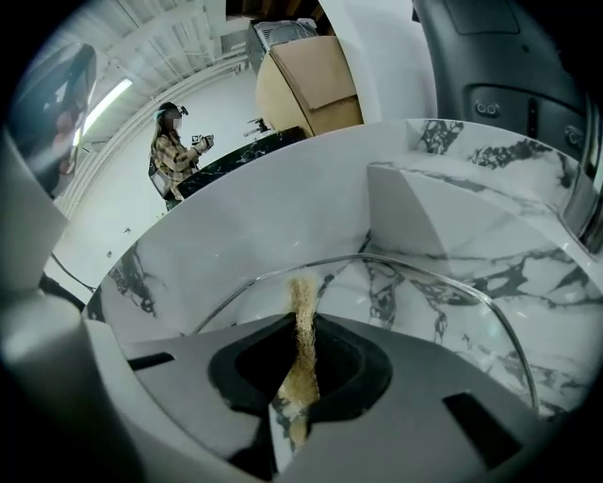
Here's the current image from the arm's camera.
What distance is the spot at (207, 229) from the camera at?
The camera is 10.9 centimeters from the spot at (207, 229).
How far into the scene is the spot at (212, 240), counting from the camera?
11.5 centimeters from the camera.
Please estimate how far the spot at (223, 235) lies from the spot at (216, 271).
roughly 4.1 centimeters
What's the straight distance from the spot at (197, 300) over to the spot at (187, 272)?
Estimated: 4.3 centimeters.
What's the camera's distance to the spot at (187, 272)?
11.8 centimeters, roughly.
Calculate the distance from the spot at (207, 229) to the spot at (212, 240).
It's about 1.1 centimeters.
